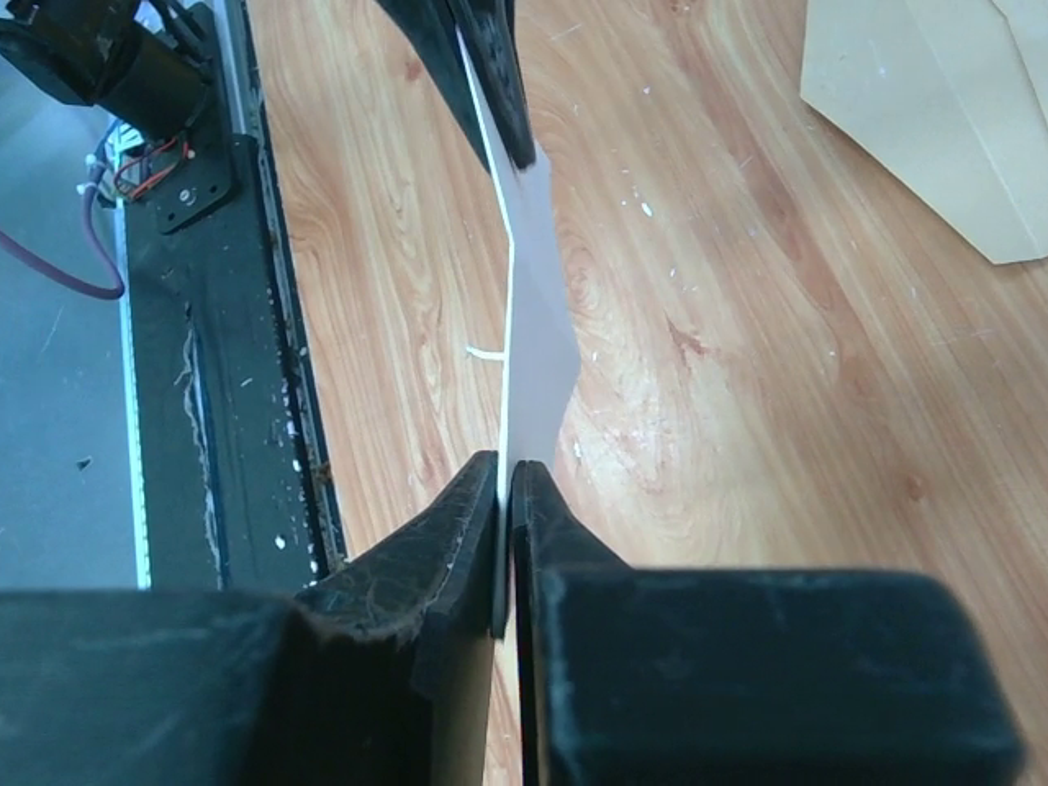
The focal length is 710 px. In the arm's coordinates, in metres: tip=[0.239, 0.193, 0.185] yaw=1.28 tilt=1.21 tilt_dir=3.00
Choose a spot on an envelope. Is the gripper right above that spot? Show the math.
Envelope: pixel (1040, 110)
Spot straight below the gripper: (670, 544)
Gap right in the image: about 0.166 m
Gap up in the image: about 0.169 m
Image right, in the arm's axes = (cos(yaw), sin(yaw)) = (cos(1.28), sin(1.28)) = (0.287, 0.958)
Image up, in the arm's axes = (-sin(yaw), cos(yaw)) = (-0.958, 0.287)
Move = gap right * image right + gap up * image up = 0.166 * (0.287, 0.958) + 0.169 * (-0.958, 0.287) = (-0.114, 0.208) m
Target = tip + move = (0.239, 0.193) + (-0.114, 0.208) = (0.125, 0.401) m
Length of the move = sqrt((-0.114)^2 + 0.208^2) = 0.237 m
Lined up (within 0.02 m)? 0.237 >= 0.02, so no
